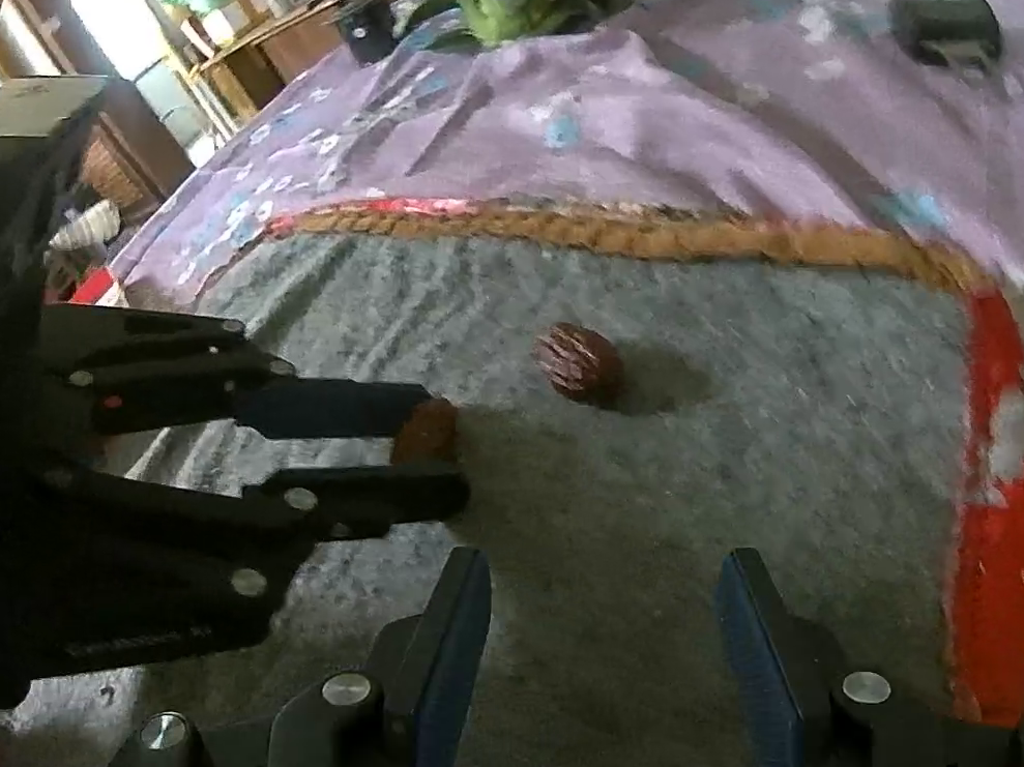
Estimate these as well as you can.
Prompt: Could a parallel gripper set to 0.8 cm close around the brown round fruit at x=579, y=358?
Response: no

